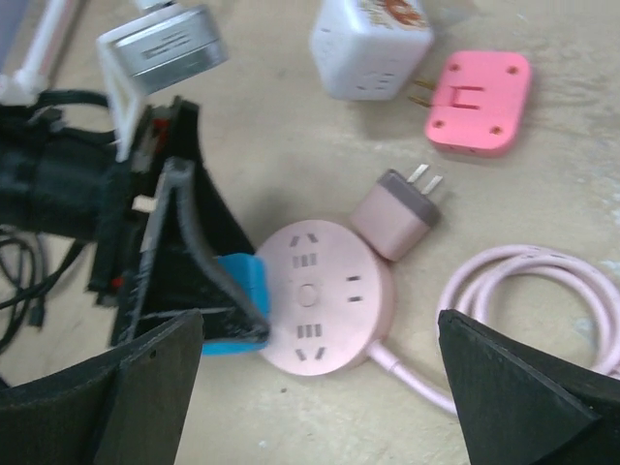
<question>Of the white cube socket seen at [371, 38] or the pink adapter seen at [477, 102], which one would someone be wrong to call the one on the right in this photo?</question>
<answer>the white cube socket</answer>
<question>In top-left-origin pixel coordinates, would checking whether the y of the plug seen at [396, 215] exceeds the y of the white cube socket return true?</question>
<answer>yes</answer>
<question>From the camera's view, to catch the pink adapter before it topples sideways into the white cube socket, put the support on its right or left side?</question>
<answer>left</answer>
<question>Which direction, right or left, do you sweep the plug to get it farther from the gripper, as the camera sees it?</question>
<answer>right</answer>
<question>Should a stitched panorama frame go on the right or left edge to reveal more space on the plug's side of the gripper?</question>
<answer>right</answer>
